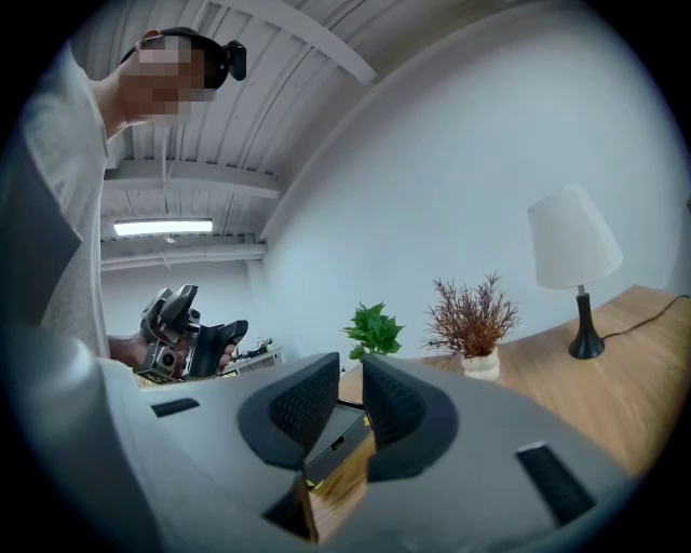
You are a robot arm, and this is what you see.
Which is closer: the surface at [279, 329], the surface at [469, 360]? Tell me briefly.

the surface at [469, 360]

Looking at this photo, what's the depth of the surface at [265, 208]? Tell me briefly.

That's 2.51 m.

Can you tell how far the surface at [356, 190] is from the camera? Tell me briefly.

It's roughly 1.28 m from the lens.

